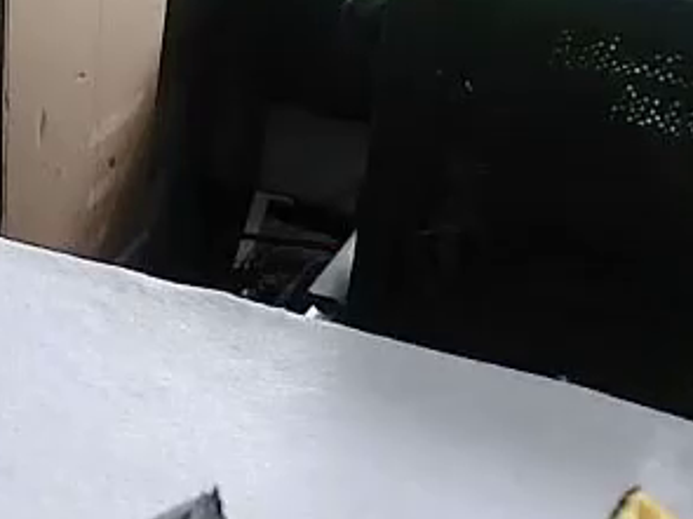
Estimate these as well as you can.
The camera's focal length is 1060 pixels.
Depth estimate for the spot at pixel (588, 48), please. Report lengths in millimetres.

515mm.

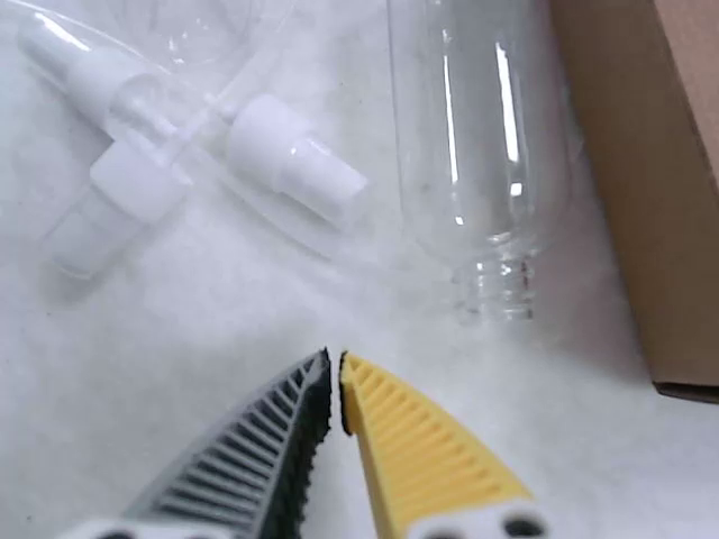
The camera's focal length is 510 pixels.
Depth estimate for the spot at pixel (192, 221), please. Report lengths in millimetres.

195mm.

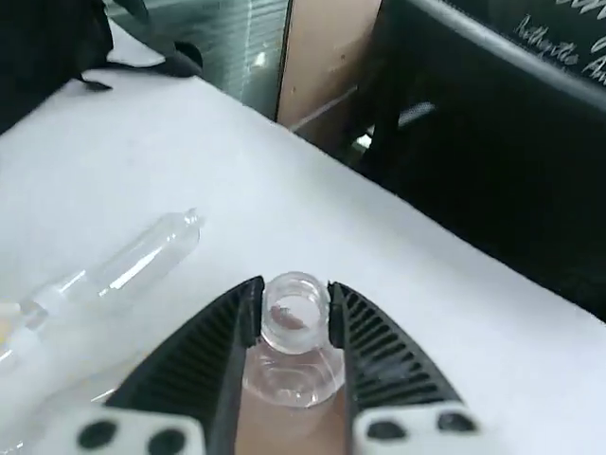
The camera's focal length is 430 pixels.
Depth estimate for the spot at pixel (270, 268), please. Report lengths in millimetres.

401mm.

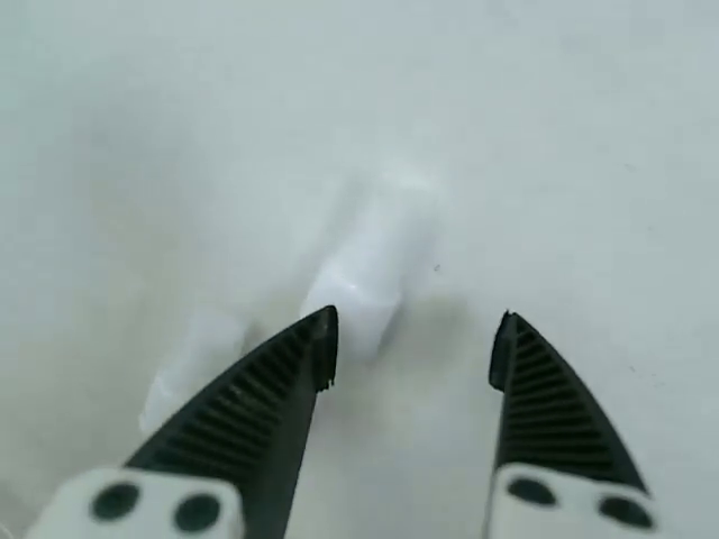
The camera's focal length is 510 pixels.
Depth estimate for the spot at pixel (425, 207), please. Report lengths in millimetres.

132mm.

